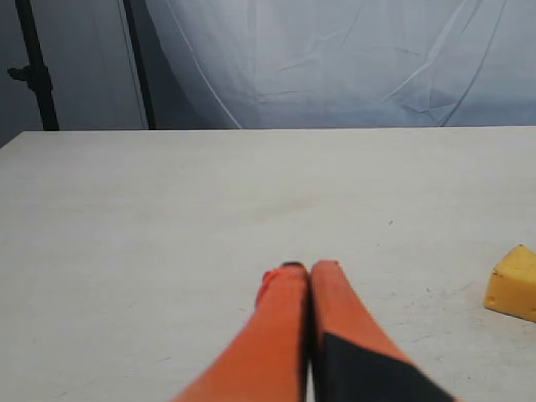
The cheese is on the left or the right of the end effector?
Right.

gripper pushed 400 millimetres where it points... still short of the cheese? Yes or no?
No.

